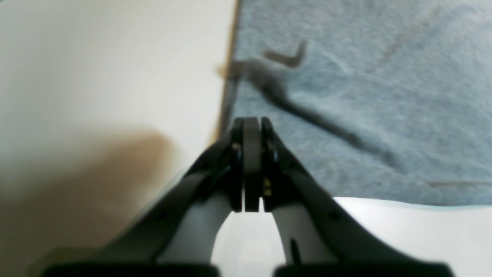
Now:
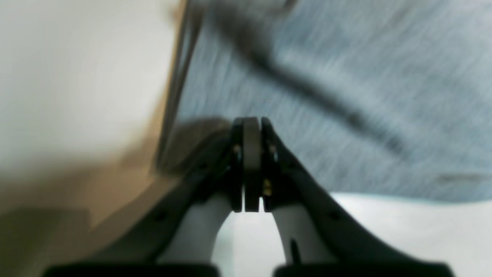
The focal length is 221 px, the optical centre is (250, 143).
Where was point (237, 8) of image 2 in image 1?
[263, 64]
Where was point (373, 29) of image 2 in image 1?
[368, 67]
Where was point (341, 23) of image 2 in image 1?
[341, 66]
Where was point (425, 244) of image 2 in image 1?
[428, 239]
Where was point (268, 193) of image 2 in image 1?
on the gripper
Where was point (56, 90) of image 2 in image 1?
[155, 124]
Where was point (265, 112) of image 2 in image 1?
[285, 134]
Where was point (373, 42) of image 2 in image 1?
[368, 77]
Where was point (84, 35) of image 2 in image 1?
[170, 91]
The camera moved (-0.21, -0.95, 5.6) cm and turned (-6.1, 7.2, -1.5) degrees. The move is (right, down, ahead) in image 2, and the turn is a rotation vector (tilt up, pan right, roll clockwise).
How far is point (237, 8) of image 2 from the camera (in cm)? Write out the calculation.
Same point in image 1: (263, 64)
Lens distortion: small
Without the rotation = (263, 64) rotated by (6.1, -7.2, 1.5) degrees = (238, 36)
Parallax in y = 36 - 8 = 28 px
Pixels from centre = 36 - 143 = -107 px
Depth = (focal length * move down - pixels from centre * move ahead) / parallax = (221 * (-0.95) - (-107) * 5.6) / 28 = (-209.95 - (-599.2)) / 28 = 389.25 / 28 = 13.9 cm
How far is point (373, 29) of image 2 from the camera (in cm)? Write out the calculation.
Same point in image 1: (368, 67)
Lens distortion: small
Without the rotation = (368, 67) rotated by (6.1, -7.2, 1.5) degrees = (341, 48)
Parallax in x = 341 - 373 = -32 px
Pixels from centre = 341 - 250 = 91 px
Depth = (focal length * move right - pixels from centre * move ahead) / parallax = (221 * (-0.21) - 91 * 5.6) / (-32) = (-46.41 - 509.6) / (-32) = -556.01 / (-32) = 17.4 cm
